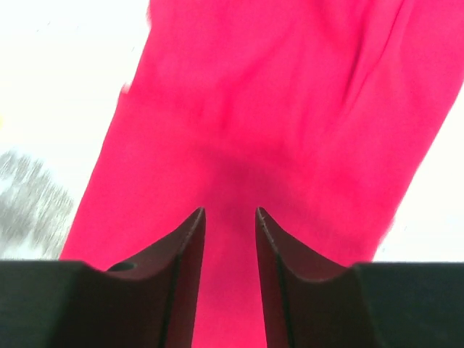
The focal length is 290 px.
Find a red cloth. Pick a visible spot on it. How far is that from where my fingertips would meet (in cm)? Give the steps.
Where the fingertips would meet: pixel (229, 213), depth ≈ 14.9 cm
Red cloth: pixel (301, 109), depth ≈ 21.0 cm
Ahead = object depth - fingertip depth = 21.0 - 14.9 = 6.1 cm
Right of the fingertips ≈ 5.3 cm
Down from the fingertips ≈ -6.9 cm
Total distance = sqrt(ahead^2 + right^2 + down^2) = sqrt(6.1^2 + 5.3^2 + (-6.9)^2) = 10.6 cm
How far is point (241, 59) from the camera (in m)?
0.214
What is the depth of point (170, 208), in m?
0.221
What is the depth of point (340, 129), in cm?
20.8
